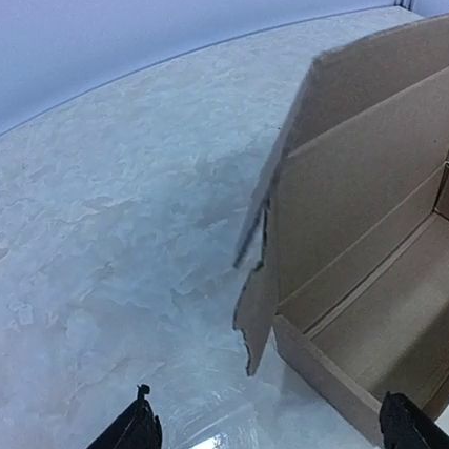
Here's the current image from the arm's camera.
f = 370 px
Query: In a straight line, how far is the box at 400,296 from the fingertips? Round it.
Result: 17 cm
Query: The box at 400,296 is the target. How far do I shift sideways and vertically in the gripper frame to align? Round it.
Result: right: 9 cm; down: 6 cm
